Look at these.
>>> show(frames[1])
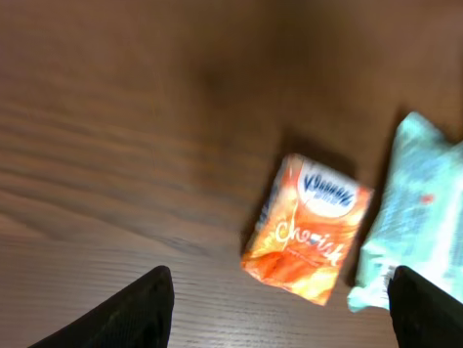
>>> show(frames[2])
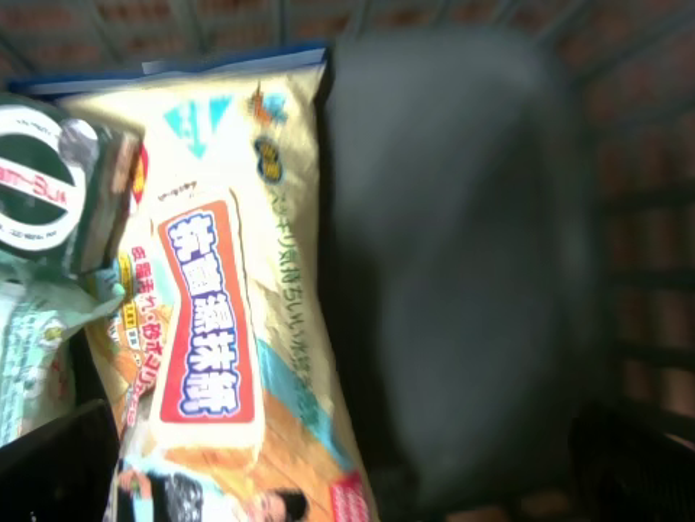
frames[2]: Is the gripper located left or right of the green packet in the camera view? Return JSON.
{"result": "right"}

